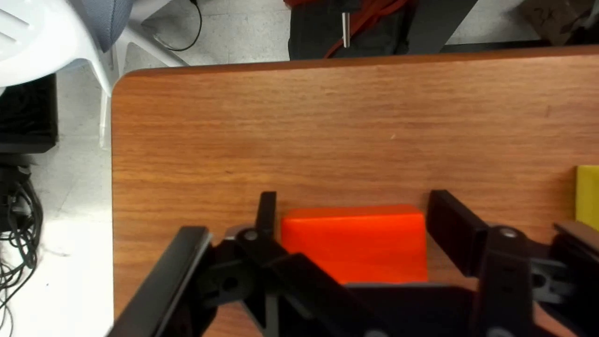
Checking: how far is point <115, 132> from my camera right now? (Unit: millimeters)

205 mm

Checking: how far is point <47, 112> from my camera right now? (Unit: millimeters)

1038 mm

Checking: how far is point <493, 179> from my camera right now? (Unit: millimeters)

167 mm

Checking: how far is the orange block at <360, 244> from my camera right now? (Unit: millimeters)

144 mm

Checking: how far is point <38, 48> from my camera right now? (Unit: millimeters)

478 mm

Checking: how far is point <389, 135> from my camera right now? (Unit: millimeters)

174 mm

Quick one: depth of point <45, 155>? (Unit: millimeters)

1121 mm

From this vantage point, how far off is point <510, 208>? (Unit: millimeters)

166 mm

